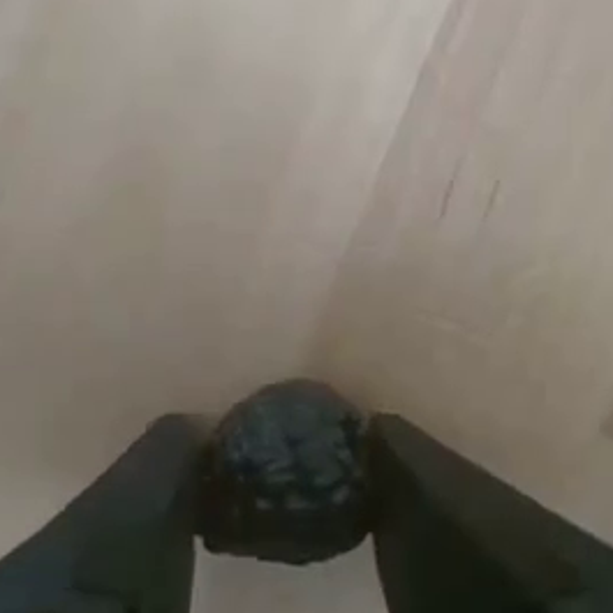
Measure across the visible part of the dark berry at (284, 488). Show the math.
Actual size ≈ 2.3 cm
Endpoints: (281, 560), (289, 382)
Size in the image = √((289 - 281)² + (560 - 382)²) = 178 px
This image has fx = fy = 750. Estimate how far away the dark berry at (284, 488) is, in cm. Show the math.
Distance = focal length × actual size / size in the image = 750 × 2.3 / 178 = 9.7 cm
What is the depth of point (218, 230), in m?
0.100
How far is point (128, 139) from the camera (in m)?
0.098
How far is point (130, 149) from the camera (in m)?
0.098
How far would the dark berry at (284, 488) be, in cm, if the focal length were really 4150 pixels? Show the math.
Distance = focal length × actual size / size in the image = 4150 × 2.3 / 178 = 53.6 cm
